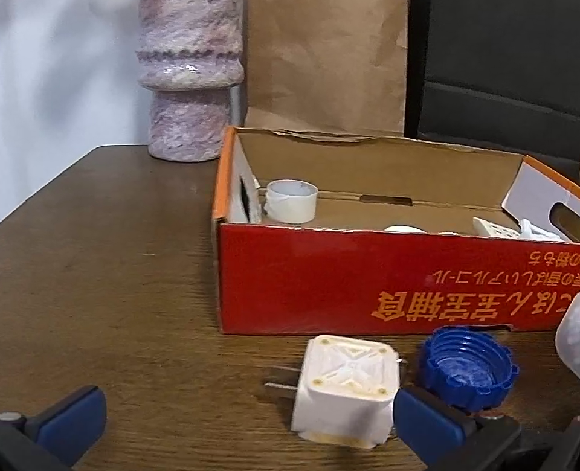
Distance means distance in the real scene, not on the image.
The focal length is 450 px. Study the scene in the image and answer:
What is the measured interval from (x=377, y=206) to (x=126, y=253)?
0.252 meters

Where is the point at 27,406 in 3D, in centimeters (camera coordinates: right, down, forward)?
(-13.0, 8.4, 18.5)

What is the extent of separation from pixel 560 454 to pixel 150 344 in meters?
0.217

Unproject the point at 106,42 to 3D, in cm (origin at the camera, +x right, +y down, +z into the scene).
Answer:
(-26.4, -29.3, 58.7)

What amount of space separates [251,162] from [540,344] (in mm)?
307

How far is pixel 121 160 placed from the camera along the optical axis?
0.554m

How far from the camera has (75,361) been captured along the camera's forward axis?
0.722 feet

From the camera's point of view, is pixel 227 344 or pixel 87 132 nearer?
pixel 227 344

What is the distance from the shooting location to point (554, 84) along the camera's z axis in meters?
0.497

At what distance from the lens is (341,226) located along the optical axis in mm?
404

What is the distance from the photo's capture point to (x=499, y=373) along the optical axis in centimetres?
21.7

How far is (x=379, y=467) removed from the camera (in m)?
0.178

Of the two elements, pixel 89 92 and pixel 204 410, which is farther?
pixel 89 92

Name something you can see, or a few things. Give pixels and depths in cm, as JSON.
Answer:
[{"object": "black paper bag", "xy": [501, 57], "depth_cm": 49.0}, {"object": "white plug adapter", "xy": [344, 389], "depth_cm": 17.8}, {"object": "tape roll", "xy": [293, 200], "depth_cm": 38.9}, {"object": "blue cap", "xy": [468, 368], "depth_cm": 22.8}, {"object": "box", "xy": [374, 280], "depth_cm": 24.2}, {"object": "brown paper bag", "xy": [326, 51], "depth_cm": 53.6}]

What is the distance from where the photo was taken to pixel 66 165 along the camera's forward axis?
0.667m

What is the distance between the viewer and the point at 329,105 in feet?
1.830

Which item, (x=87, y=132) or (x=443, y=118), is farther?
(x=87, y=132)
